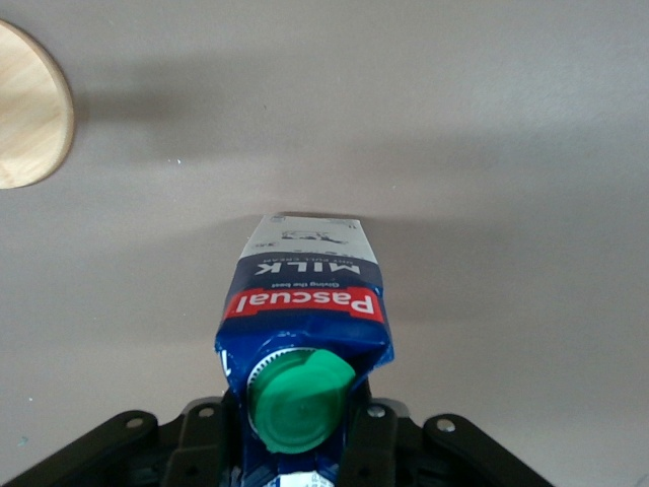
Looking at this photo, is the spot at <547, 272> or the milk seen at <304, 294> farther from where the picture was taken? Farther: the spot at <547, 272>
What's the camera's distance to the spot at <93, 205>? Somewhere near 32.1 centimeters.
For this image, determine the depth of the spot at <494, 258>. That's 33.7 centimeters.
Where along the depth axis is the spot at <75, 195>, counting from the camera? Roughly 31.9 centimeters from the viewpoint.
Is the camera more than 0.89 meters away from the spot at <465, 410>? no
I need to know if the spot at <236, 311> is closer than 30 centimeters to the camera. yes
